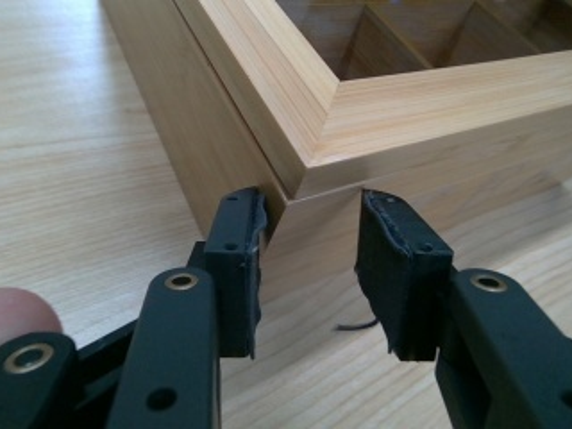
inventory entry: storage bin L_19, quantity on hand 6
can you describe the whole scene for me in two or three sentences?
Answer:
a light wooden box with a mitered frame and divided compartments inside sits on a pale wood-grain surface. two dark gripper jaws come in from the bottom, close to the box's near corner. a rounded pinkish thing pokes in at the left edge, and a small dark curved strand lies near the right jaw.
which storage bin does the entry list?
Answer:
bin L_19
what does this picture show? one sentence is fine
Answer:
a black two-jaw gripper is positioned near the corner of a wooden box with divided compartments, resting on a light wood-look surface.
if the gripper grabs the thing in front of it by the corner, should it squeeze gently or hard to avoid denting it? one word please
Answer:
gently
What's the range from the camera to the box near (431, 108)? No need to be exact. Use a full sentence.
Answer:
The distance from the camera to the box near (431, 108) comes out to 105 millimeters.
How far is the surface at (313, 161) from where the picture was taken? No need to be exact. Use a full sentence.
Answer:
From where the picture was taken, the surface at (313, 161) is about 85 millimeters away.
